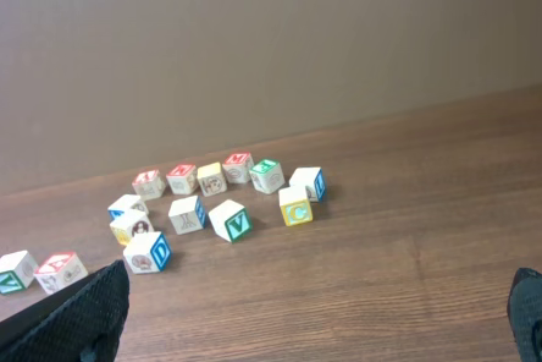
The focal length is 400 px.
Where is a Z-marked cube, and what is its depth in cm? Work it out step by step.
Position in the image: (11, 272)
Edges: (1, 258), (26, 287)
Apparent span = √((26 - 1)² + (287 - 258)²) = 38 px
True span ≈ 4.3 cm
Depth = focal length · true span / apparent span = 400 · 4.3 / 38 = 45.3 cm
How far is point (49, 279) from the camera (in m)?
0.397
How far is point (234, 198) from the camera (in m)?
0.503
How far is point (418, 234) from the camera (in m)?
0.373
